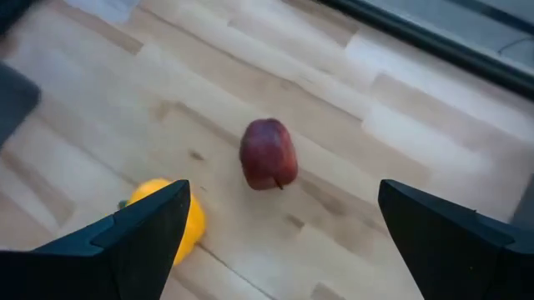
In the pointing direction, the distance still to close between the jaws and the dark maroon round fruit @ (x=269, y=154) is 153 mm.
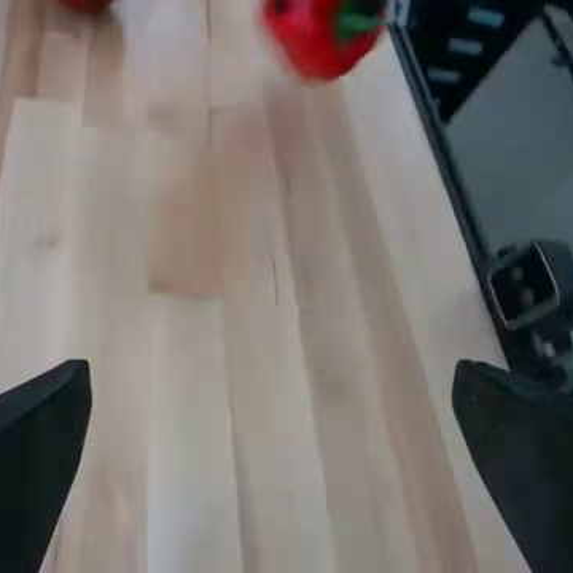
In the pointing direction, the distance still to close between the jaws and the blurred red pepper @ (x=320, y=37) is 236 mm.
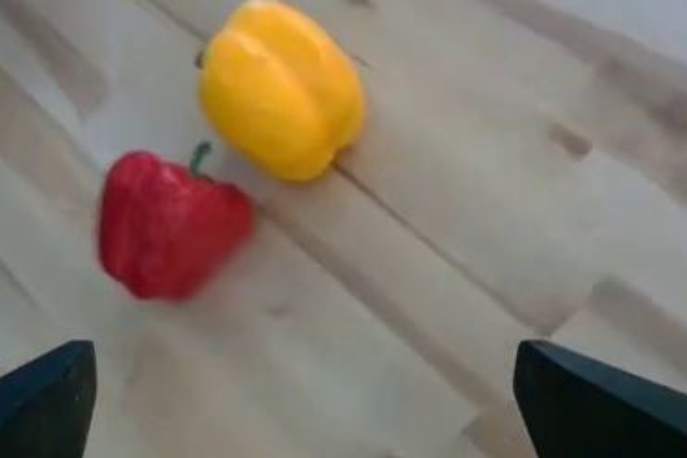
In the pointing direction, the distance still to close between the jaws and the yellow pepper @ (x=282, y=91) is 186 mm.
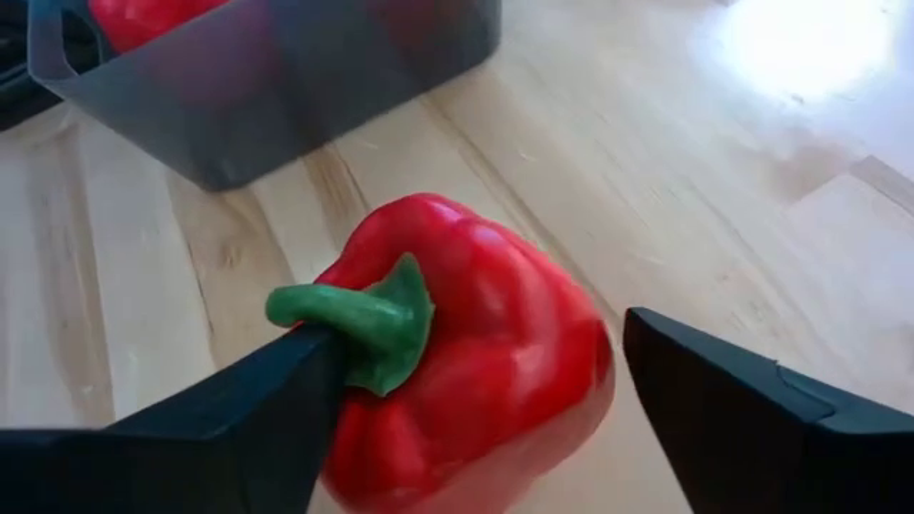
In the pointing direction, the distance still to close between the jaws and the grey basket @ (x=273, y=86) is 104 mm.
